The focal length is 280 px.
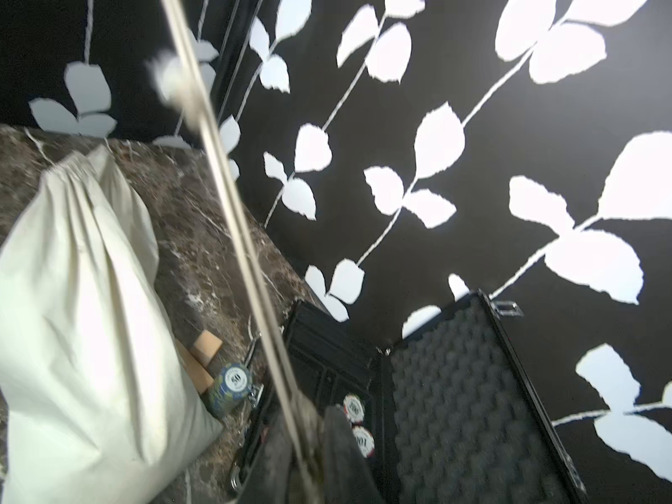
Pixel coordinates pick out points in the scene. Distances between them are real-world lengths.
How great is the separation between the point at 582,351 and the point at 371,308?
0.316m

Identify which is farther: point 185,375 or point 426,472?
point 426,472

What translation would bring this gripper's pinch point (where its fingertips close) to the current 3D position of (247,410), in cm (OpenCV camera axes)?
(-11.0, 14.5, 27.0)

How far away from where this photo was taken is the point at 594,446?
442 mm

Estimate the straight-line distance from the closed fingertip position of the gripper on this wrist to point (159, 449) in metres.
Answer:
0.209

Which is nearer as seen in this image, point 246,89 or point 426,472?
point 426,472

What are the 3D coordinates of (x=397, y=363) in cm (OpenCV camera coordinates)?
(11.0, 19.4, 53.4)

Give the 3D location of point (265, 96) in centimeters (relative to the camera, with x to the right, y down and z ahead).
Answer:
(-16.6, -33.2, 64.3)

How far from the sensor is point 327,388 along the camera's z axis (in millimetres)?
454

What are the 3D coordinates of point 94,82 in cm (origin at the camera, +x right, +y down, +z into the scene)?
(-47.2, -30.8, 50.8)

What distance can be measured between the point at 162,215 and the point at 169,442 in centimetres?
38.8

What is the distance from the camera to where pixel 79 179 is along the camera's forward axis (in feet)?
0.800

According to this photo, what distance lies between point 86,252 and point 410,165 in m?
0.469

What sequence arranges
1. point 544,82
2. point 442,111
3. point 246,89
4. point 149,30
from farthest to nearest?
1. point 246,89
2. point 149,30
3. point 442,111
4. point 544,82

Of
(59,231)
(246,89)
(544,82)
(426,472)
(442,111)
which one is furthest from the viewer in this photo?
(246,89)

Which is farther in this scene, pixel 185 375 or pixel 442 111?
pixel 442 111

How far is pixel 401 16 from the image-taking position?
47.9 cm

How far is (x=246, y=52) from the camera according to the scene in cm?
64.8

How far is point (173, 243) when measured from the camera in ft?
1.531

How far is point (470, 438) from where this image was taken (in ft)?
1.158

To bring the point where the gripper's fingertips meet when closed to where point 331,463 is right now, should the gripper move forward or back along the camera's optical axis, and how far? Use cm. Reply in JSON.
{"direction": "back", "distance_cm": 2.4}

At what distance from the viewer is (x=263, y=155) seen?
26.46 inches

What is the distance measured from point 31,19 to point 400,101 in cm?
60.2

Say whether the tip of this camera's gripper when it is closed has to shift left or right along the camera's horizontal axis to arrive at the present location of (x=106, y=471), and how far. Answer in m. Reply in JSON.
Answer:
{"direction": "left", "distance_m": 0.162}

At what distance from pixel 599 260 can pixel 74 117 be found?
0.913 metres

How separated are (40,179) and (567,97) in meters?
0.752

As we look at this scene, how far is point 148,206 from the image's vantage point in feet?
1.597
